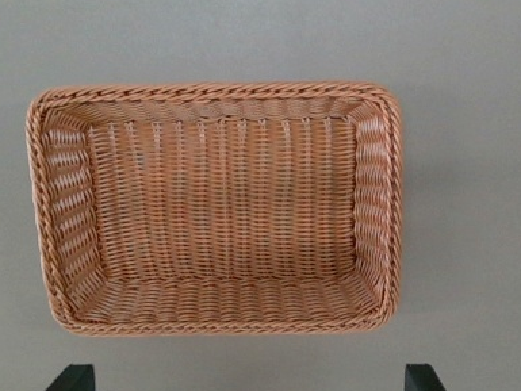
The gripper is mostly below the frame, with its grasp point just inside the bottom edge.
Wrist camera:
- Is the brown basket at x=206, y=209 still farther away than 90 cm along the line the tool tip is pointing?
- No.
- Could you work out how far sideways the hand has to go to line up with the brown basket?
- Left by 7.2 cm.
